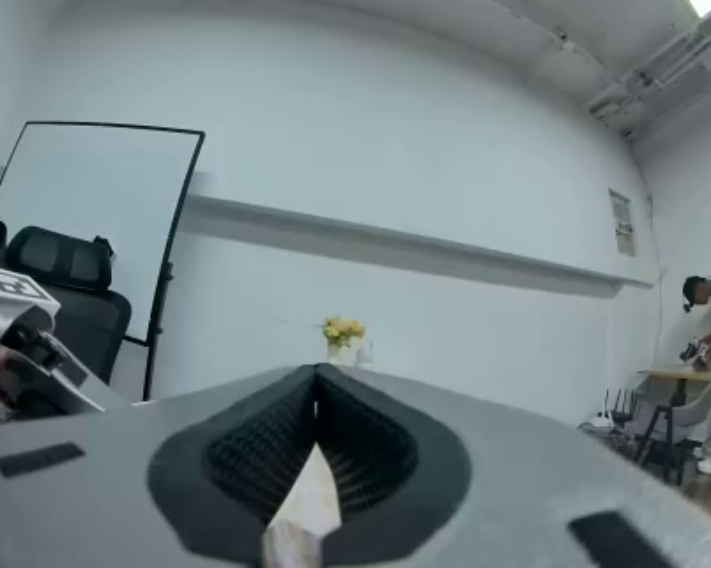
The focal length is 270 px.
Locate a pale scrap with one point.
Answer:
(299,524)

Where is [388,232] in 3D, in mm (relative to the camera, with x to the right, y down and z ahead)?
(166, -252, 1318)

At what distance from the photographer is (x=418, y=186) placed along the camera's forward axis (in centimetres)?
130.3

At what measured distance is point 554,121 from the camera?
163.0 cm

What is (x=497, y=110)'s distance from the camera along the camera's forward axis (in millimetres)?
1485

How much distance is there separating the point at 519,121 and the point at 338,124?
1.307 m

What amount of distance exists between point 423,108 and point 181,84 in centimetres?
140.3

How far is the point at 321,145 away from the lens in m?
1.190

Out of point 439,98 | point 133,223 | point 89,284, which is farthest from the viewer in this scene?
point 439,98

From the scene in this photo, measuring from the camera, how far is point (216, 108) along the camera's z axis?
106.3cm

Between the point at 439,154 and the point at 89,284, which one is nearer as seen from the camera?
the point at 89,284

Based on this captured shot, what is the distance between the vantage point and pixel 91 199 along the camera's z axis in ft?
2.533

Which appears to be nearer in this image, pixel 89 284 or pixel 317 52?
pixel 89 284

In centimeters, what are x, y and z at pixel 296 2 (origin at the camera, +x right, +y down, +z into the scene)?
(-33.6, -189.0, 118.0)

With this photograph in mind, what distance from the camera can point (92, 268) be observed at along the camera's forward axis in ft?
2.111

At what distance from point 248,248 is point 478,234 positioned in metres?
1.195

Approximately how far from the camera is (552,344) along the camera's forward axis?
1638mm

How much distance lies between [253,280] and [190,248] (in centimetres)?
37.1
